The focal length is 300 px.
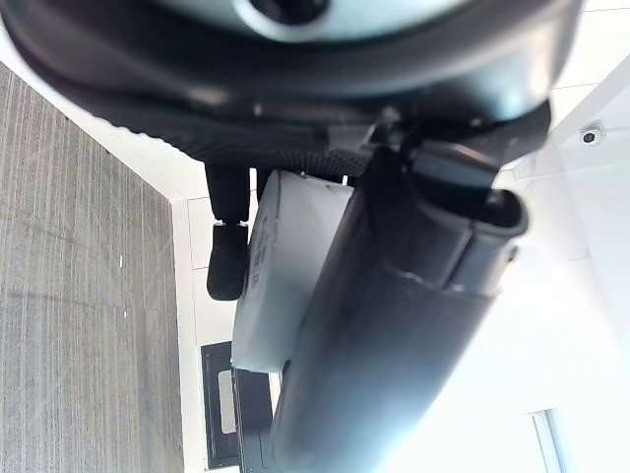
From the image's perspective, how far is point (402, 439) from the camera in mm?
68

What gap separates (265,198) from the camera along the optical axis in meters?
0.103

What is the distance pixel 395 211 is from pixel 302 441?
0.059m

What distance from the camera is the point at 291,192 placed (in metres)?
0.092

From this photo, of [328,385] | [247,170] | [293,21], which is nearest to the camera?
[293,21]

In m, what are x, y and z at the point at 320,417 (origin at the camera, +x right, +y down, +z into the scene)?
(-0.002, 0.038, 0.066)

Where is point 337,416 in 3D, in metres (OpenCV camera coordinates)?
(0.002, 0.037, 0.065)

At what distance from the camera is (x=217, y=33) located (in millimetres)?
42

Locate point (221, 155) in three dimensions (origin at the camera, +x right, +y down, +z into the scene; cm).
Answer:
(-2.8, -2.4, 7.8)

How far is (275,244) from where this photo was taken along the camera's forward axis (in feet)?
0.272

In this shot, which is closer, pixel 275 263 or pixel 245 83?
pixel 245 83

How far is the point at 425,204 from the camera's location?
0.162ft

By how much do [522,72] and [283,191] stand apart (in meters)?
0.064

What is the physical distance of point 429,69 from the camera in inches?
1.70

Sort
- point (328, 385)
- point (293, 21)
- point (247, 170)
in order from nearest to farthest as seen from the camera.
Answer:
1. point (293, 21)
2. point (328, 385)
3. point (247, 170)

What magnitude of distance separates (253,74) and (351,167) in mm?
51

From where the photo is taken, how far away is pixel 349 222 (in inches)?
2.30

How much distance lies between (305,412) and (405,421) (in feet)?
0.073

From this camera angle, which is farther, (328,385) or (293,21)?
(328,385)

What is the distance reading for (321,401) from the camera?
0.213ft

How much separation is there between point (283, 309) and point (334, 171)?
48 millimetres

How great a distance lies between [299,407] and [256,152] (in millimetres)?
61

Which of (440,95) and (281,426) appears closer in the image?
(440,95)
